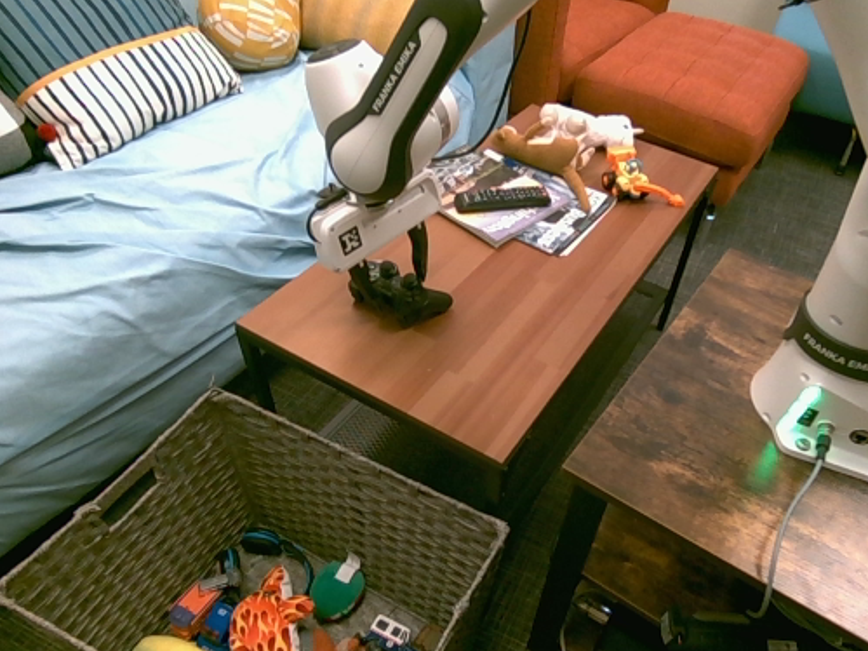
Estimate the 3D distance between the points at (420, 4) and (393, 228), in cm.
35.5
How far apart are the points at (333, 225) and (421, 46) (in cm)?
29.1
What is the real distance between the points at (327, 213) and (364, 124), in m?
0.194
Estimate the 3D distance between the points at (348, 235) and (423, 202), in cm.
12.7
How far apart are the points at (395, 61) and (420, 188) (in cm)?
29.9
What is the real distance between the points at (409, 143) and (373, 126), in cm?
4.0
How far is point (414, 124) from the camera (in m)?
0.677
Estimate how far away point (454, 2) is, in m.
0.598
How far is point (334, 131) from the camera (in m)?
0.714
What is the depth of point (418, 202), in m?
0.944
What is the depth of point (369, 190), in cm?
73.3
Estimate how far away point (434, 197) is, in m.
0.961
